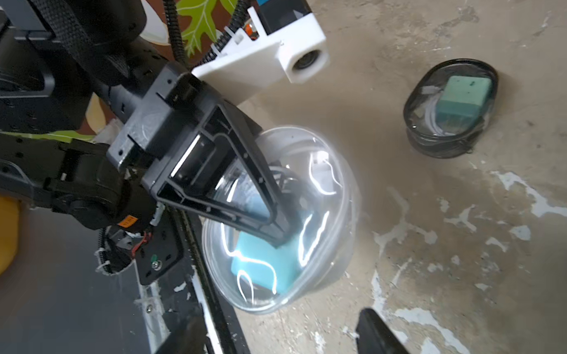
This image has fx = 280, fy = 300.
Which one is farther, camera-wise: point (x=538, y=237) or the teal plug at (x=271, y=267)?
point (x=538, y=237)

Which one is farther, camera-wise: point (x=351, y=189) or the mint plug at (x=450, y=108)?
mint plug at (x=450, y=108)

Which one is farther, camera-wise: point (x=237, y=269) or point (x=435, y=135)?
point (x=435, y=135)

Which one is farther, camera-wise: point (x=369, y=344) or point (x=546, y=266)?
point (x=546, y=266)

